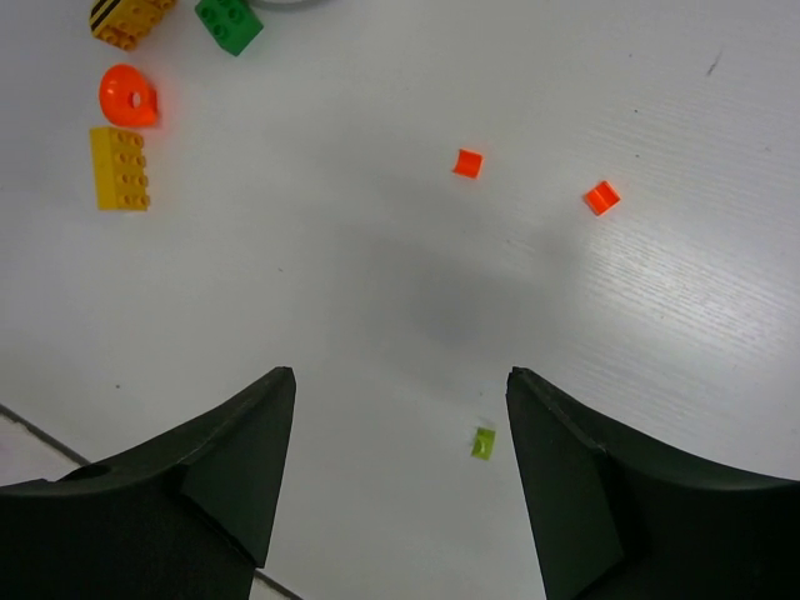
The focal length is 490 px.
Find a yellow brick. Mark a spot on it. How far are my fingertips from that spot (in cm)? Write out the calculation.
Where the fingertips would meet: at (400, 377), depth ≈ 14.9 cm
Yellow brick: at (120, 180), depth ≈ 38.3 cm
Ahead = object depth − fingertip depth = 38.3 − 14.9 = 23.4 cm
Right of the fingertips ≈ -22.4 cm
Down from the fingertips ≈ -12.0 cm
Straight-line distance = √(ahead² + right² + down²) = √(23.4² + (-22.4)² + (-12.0)²) = 34.5 cm
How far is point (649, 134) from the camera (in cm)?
29.7
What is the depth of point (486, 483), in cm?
35.5
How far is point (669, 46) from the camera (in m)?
0.29
